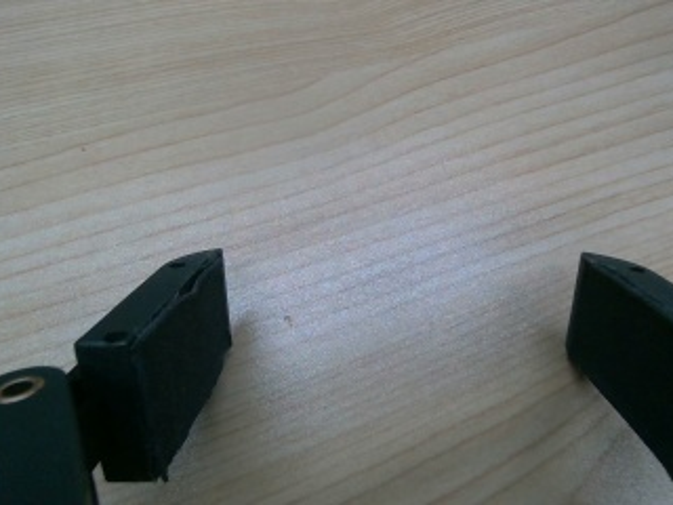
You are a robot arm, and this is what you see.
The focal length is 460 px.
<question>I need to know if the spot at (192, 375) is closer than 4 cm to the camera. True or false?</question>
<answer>false</answer>
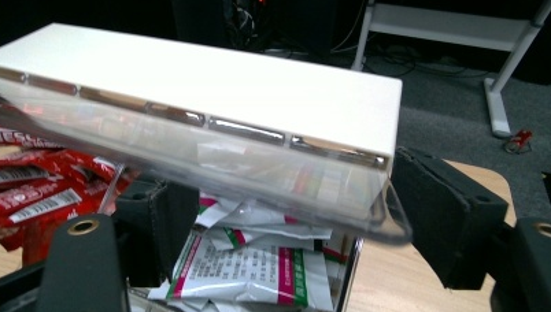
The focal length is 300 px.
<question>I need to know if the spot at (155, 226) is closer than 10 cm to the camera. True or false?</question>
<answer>true</answer>
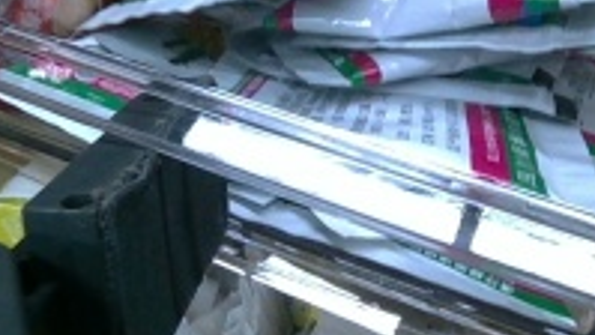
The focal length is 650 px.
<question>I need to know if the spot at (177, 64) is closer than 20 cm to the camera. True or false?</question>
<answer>true</answer>
